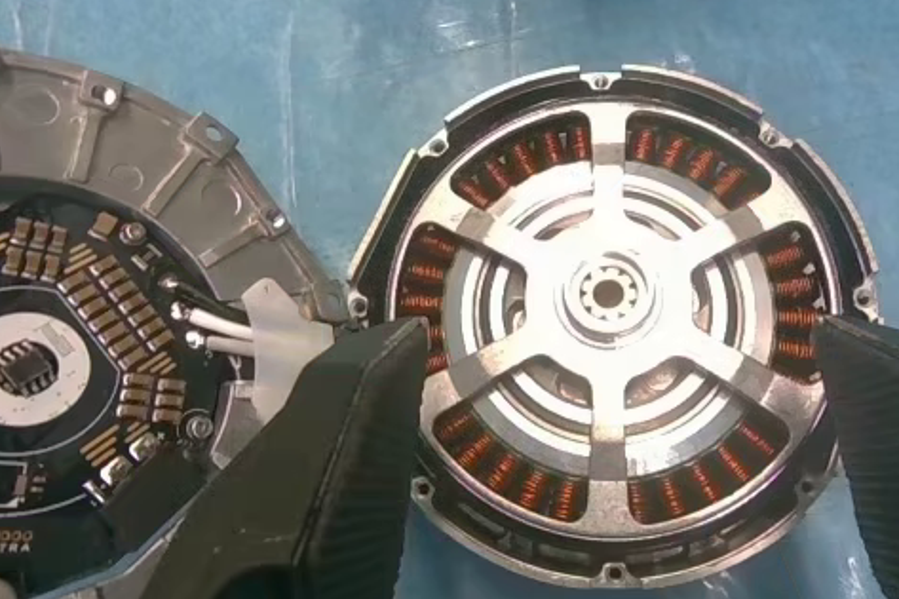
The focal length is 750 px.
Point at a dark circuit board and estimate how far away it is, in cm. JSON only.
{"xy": [31, 383], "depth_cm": 10.3}
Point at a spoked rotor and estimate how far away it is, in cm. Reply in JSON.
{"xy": [607, 291], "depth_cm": 13.2}
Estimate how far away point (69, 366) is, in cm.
10.6
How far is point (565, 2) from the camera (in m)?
0.187
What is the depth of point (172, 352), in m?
0.115
